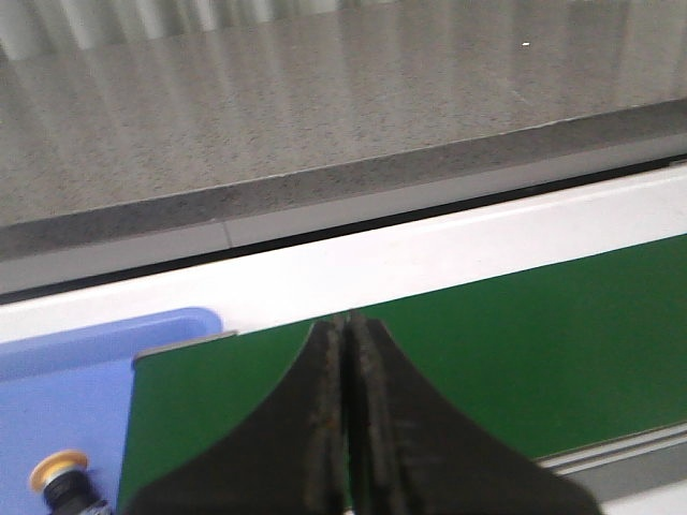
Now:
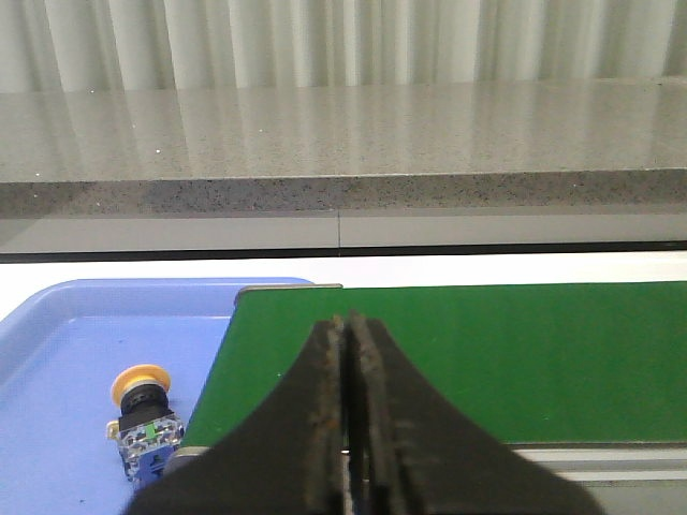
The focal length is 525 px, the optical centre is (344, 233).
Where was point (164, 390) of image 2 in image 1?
[83, 470]
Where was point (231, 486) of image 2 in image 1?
on the gripper
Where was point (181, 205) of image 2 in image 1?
[50, 243]
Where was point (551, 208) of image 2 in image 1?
[423, 181]
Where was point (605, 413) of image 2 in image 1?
hidden
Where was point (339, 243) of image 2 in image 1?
[230, 243]
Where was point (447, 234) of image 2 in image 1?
[332, 219]
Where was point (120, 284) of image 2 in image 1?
[6, 355]
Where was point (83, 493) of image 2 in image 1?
out of view
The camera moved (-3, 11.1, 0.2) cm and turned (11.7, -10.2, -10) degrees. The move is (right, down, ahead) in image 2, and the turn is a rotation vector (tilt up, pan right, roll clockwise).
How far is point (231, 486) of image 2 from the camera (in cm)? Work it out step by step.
Match in image 1: it moves with the camera, so can't triangulate
Estimated depth ≈ 5.8 cm
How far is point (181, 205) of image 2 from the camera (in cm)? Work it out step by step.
Match in image 1: (50, 243)
Lens distortion: small
Corrected for the turn = (50, 243) rotated by (-11.7, 10.2, 10) degrees = (153, 306)
Parallax in y = 306 − 205 = 101 px
Pixels from centre = 306 − 233 = 73 px
Depth = (focal length × move down − pixels from centre × move ahead) / parallax = (525 × 11.1 − 73 × 0.2) / 101 = (5827.5 − 14.6) / 101 = 5812.9 / 101 = 57.6 cm
